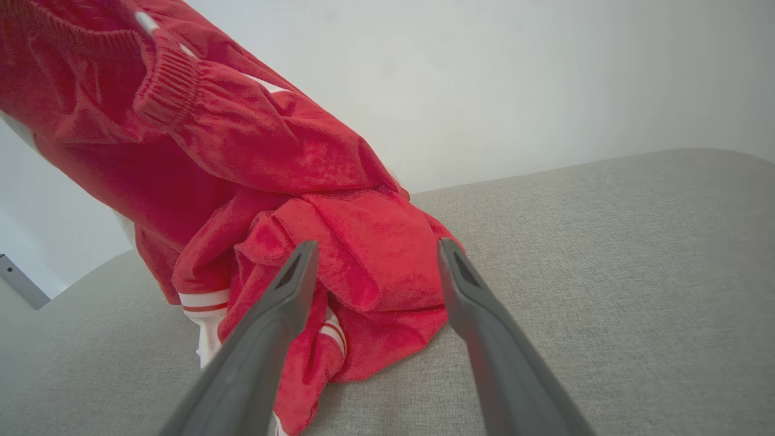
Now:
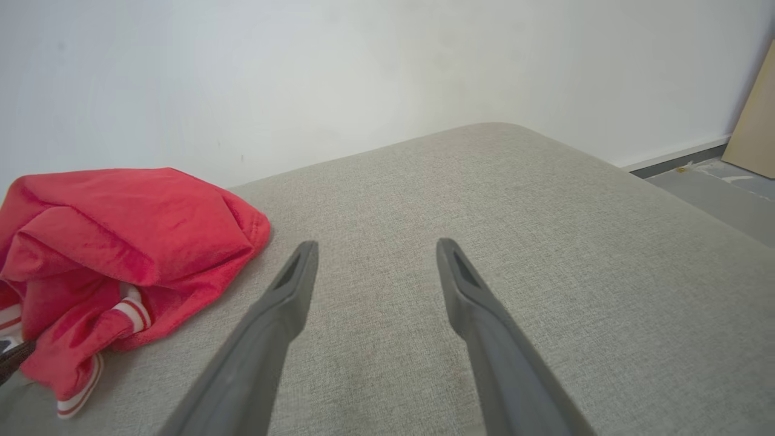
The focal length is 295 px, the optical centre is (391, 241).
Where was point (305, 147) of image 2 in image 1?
[456, 162]
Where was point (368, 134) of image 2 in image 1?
[529, 151]
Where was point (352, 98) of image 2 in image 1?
[519, 112]
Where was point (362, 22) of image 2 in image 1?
[548, 28]
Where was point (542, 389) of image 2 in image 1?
on the gripper
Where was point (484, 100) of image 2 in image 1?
[687, 118]
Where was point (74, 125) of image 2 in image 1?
hidden
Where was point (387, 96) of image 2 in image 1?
[561, 110]
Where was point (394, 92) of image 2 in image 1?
[570, 106]
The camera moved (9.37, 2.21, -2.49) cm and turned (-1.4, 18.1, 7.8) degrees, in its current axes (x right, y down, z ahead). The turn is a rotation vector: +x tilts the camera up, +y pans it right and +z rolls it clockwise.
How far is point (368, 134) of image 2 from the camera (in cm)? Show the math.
Same point in image 1: (529, 151)
Lens distortion: small
Corrected for the turn = (529, 151) rotated by (1.4, -18.1, -7.8) degrees = (415, 140)
Shift in x = 415 - 368 = 47 px
Pixels from centre = 415 - 391 = 24 px
Depth = (focal length * move right - pixels from centre * move ahead) / shift = (295 * 9.37 - 24 * (-2.49)) / 47 = (2764.15 - (-59.76)) / 47 = 2823.91 / 47 = 60.1 cm
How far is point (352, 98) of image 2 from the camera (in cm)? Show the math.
Same point in image 1: (519, 112)
Lens distortion: small
Corrected for the turn = (519, 112) rotated by (1.4, -18.1, -7.8) degrees = (402, 104)
Shift in x = 402 - 352 = 50 px
Pixels from centre = 402 - 391 = 11 px
Depth = (focal length * move right - pixels from centre * move ahead) / shift = (295 * 9.37 - 11 * (-2.49)) / 50 = (2764.15 - (-27.39)) / 50 = 2791.54 / 50 = 55.8 cm
